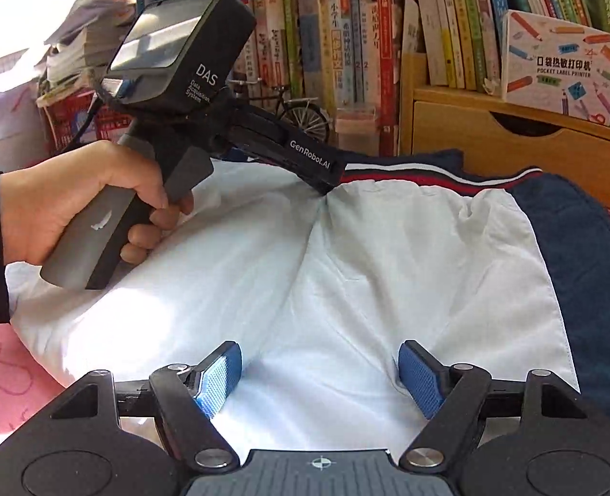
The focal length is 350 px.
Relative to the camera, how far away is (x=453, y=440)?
57mm

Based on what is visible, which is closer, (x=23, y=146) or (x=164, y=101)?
(x=164, y=101)

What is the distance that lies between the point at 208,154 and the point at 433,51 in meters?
0.306

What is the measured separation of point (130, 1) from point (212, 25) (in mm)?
413

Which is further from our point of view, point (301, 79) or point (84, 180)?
point (301, 79)

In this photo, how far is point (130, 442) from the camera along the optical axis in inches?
2.11

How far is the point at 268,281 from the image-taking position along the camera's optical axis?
182 millimetres

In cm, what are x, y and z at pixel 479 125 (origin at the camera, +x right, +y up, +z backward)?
(16.7, 12.1, -30.8)

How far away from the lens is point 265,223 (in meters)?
0.220

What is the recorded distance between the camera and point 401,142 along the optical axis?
365 mm

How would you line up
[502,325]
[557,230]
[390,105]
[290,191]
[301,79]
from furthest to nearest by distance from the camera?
1. [301,79]
2. [390,105]
3. [290,191]
4. [557,230]
5. [502,325]

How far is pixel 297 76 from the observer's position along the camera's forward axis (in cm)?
41.8

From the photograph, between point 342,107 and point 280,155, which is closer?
point 280,155

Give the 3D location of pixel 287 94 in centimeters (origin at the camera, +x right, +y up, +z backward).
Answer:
(-2.2, 19.1, -42.3)

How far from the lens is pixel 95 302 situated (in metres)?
0.170

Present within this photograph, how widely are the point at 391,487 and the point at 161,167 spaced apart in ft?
0.611

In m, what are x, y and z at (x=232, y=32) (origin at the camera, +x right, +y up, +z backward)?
(-0.037, 0.108, -0.157)

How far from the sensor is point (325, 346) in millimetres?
146

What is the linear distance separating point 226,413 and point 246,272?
78 mm

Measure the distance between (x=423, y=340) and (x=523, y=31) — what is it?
0.297 metres

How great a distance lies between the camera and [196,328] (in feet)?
0.465

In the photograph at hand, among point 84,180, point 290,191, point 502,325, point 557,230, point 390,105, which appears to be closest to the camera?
point 502,325

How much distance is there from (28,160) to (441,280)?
0.820 m
